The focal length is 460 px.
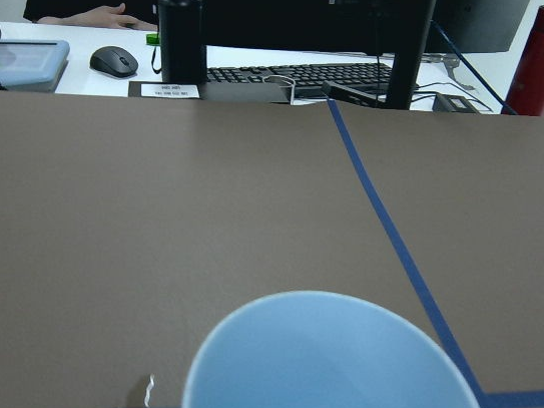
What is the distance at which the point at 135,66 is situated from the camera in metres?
0.881

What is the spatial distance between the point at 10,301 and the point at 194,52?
1.614 feet

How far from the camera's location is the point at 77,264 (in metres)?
0.307

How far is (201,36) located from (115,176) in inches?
12.19

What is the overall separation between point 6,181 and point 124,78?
1.761ft

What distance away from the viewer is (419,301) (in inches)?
12.15

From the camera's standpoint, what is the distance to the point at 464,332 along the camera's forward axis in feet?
0.951

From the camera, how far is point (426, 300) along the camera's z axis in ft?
1.017

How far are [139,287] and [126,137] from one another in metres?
0.211

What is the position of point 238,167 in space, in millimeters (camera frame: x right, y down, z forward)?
(-31, -34, 430)

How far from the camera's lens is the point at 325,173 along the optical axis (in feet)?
1.429

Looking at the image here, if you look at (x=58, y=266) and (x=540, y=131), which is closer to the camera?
(x=58, y=266)

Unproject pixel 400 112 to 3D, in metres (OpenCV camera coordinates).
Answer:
(0.160, -0.114, 0.575)

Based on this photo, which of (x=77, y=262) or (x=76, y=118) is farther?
(x=76, y=118)

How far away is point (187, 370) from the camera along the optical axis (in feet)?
0.820

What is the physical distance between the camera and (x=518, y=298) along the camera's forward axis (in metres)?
0.319

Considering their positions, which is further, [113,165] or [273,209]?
[113,165]

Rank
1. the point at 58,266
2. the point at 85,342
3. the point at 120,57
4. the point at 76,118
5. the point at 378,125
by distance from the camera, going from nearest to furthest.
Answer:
the point at 85,342
the point at 58,266
the point at 76,118
the point at 378,125
the point at 120,57

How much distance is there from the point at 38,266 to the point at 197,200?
0.418ft

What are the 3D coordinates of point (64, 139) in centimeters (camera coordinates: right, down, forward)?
(-20.0, -6.2, 44.4)

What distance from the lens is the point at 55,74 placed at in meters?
0.784

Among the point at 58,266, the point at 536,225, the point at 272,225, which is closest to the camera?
the point at 58,266

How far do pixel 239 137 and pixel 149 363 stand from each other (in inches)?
10.98
